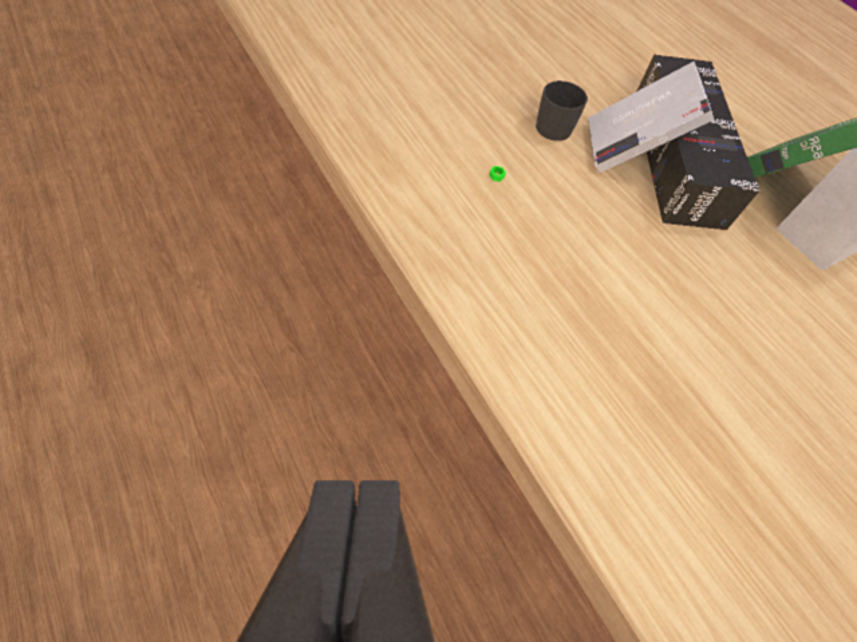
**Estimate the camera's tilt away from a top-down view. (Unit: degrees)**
32°

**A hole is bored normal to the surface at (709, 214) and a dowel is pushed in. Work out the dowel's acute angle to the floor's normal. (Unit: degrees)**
90°

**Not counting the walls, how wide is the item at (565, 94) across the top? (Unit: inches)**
1.1 inches

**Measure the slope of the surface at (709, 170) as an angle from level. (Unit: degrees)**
0°

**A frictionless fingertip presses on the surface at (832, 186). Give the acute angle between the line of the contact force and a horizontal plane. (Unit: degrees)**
0°

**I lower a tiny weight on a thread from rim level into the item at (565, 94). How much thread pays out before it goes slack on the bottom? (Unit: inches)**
0.8 inches

